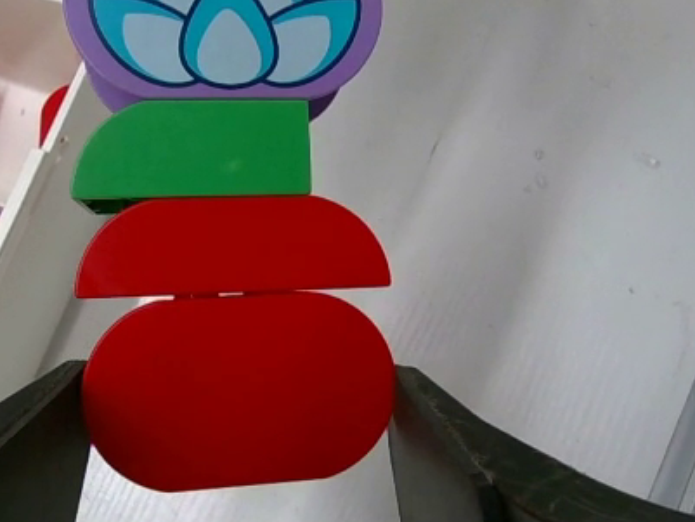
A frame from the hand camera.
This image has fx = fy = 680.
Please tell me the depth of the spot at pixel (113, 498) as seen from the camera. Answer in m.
0.319 meters
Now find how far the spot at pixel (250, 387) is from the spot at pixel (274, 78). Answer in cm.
6.1 centimeters
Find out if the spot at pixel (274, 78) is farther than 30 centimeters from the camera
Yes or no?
No
